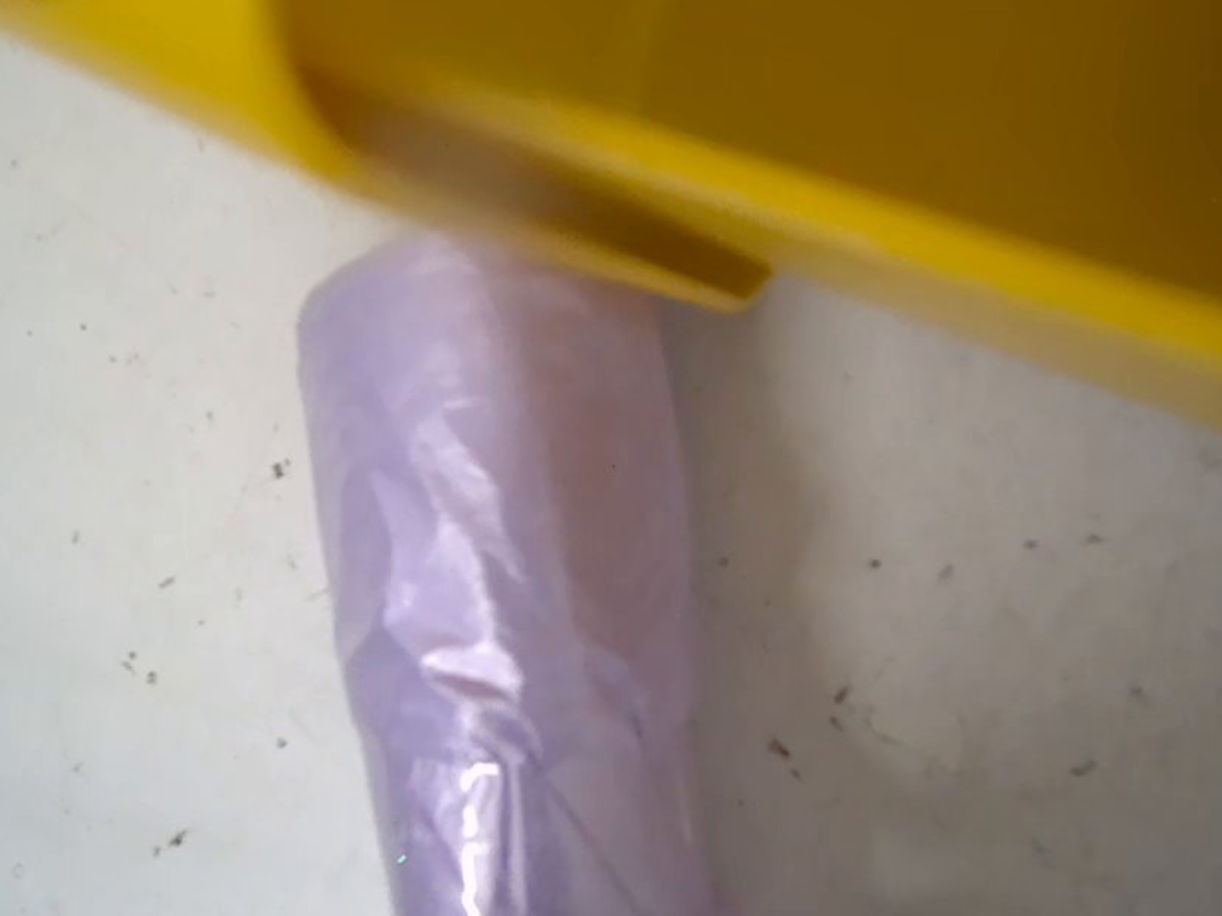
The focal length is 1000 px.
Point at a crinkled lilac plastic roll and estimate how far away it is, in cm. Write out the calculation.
Location: (484, 371)
Endpoints: (385, 859), (693, 820)
Size in the image = √((693 - 385)² + (859 - 820)²) = 310 px
True size ≈ 2.7 cm
Depth = focal length × true size / size in the image = 1000 × 2.7 / 310 = 8.7 cm
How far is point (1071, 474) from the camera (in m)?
0.09
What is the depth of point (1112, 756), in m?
0.09
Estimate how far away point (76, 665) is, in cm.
14.6
